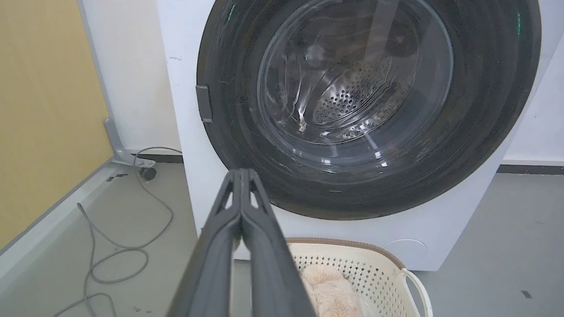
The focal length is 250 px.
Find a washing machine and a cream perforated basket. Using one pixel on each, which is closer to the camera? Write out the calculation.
Washing machine: at (351, 87), depth ≈ 44.6 cm
Cream perforated basket: at (376, 273), depth ≈ 53.5 cm
Compare the depths: 44.6 < 53.5
Closer: washing machine
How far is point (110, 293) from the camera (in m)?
0.629
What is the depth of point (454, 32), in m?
0.332
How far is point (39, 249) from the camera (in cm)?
76.4
